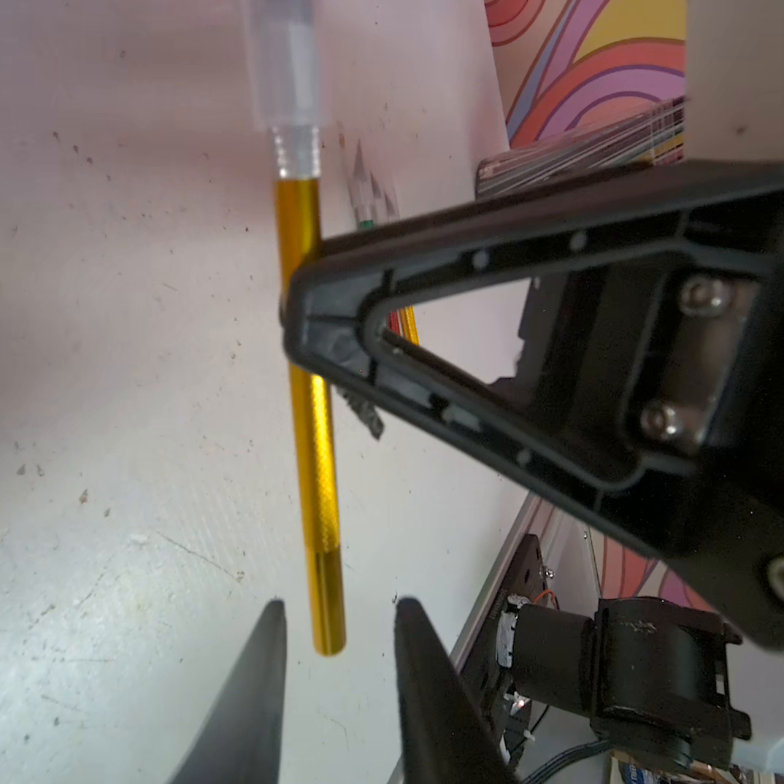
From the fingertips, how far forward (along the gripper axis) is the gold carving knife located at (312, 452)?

0.017 m

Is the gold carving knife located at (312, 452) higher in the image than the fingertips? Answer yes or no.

yes

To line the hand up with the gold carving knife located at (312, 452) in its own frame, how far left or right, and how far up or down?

left: 0.006 m / up: 0.027 m

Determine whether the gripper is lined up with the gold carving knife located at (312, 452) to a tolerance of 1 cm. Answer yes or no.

no

